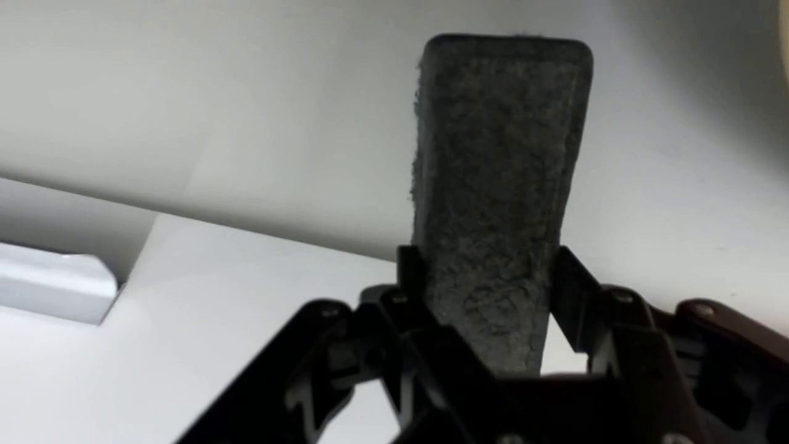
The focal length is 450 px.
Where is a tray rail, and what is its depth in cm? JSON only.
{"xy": [55, 281], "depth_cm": 35.5}
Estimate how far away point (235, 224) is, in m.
0.440
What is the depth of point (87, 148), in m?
0.415
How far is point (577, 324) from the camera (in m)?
0.137
